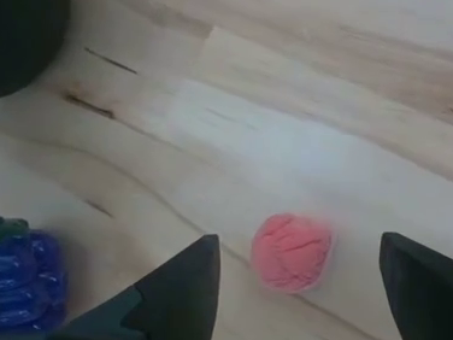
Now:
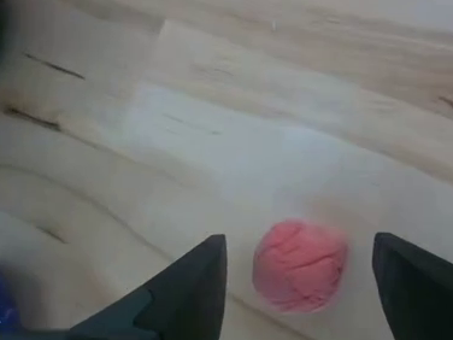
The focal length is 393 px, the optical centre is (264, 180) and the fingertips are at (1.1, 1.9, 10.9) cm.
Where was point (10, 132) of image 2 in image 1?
[69, 117]
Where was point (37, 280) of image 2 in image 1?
[85, 246]
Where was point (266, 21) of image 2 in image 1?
[301, 33]
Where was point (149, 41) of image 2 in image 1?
[198, 44]
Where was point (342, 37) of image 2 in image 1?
[365, 51]
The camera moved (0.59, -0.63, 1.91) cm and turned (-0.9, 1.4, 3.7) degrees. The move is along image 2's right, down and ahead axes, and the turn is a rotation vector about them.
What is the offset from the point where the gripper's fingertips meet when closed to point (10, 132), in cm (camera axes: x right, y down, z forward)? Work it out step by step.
In image 1: (69, 117)
Lens distortion: small
Corrected for the turn = (69, 117) rotated by (0.9, -1.4, -3.7) degrees = (52, 123)
Parallax in x = 52 - 10 = 42 px
Pixels from centre = 52 - 264 = -212 px
Depth = (focal length * move right - pixels from centre * move ahead) / parallax = (393 * 0.59 - (-212) * 1.91) / 42 = (231.87 - (-404.92)) / 42 = 636.79 / 42 = 15.2 cm
Right of the camera ≈ -10.0 cm
Down from the camera ≈ -1.9 cm
From the fingertips = (right, down, depth) - fingertips = (-10.0, -1.9, 15.2) - (1.1, 1.9, 10.9) = (-11.1, -3.8, 4.3) cm
If I closed now, would that point be between the fingertips? no
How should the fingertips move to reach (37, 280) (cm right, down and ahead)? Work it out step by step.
In image 1: (85, 246)
Lens distortion: small
Corrected for the turn = (85, 246) rotated by (0.9, -1.4, -3.7) degrees = (78, 252)
Parallax in x = 78 - 37 = 41 px
Pixels from centre = 78 - 264 = -186 px
Depth = (focal length * move right - pixels from centre * move ahead) / parallax = (393 * 0.59 - (-186) * 1.91) / 41 = (231.87 - (-355.26)) / 41 = 587.13 / 41 = 14.3 cm
Right of the camera = (x - centre x) * depth / focal length = (37 - 264) * 14.3 / 393 = -8.3 cm
Down from the camera = (y - centre y) * depth / focal length = (280 - 180) * 14.3 / 393 = 3.6 cm
From the fingertips = (right, down, depth) - fingertips = (-8.3, 3.6, 14.3) - (1.1, 1.9, 10.9) = (-9.4, 1.7, 3.4) cm
If I closed now, would that point be between the fingertips? no
